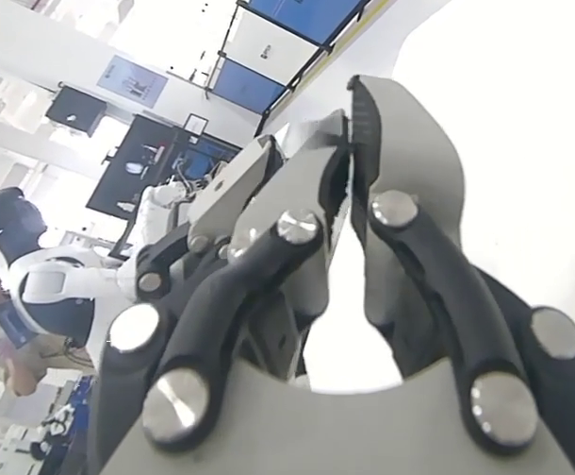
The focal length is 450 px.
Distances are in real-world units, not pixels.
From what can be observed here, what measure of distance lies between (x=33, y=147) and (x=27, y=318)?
413.3 cm

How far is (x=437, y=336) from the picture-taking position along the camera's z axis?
3.04 inches

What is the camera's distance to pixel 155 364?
79mm

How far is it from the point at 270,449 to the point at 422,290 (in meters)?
0.034

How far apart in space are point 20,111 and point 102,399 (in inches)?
242.78

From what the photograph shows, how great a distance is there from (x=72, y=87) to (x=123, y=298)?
11.960 feet

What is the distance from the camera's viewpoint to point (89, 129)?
4794mm

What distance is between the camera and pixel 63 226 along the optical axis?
513.1 cm

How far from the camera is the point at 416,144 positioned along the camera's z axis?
0.097 m

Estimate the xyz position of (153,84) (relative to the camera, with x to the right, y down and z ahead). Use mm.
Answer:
(-1416, -1672, 4592)

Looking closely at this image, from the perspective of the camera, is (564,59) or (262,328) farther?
(564,59)

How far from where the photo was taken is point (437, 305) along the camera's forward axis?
7.6 cm

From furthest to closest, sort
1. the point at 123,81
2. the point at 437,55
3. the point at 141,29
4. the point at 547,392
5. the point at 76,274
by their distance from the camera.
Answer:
the point at 141,29
the point at 123,81
the point at 76,274
the point at 437,55
the point at 547,392

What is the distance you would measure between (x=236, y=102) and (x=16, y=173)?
2756 millimetres

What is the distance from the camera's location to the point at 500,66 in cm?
40.4

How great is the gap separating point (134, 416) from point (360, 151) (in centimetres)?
7.3

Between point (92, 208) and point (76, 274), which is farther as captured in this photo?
point (92, 208)

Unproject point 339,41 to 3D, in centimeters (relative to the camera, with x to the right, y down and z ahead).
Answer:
(45.6, -163.9, 328.1)

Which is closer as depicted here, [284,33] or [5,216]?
[5,216]

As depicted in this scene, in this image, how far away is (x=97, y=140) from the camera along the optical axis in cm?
508.0

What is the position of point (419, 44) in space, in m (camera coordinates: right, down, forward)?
(0.220, -0.311, 0.621)

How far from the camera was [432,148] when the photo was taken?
0.316 ft

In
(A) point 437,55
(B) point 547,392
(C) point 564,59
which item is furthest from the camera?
(A) point 437,55
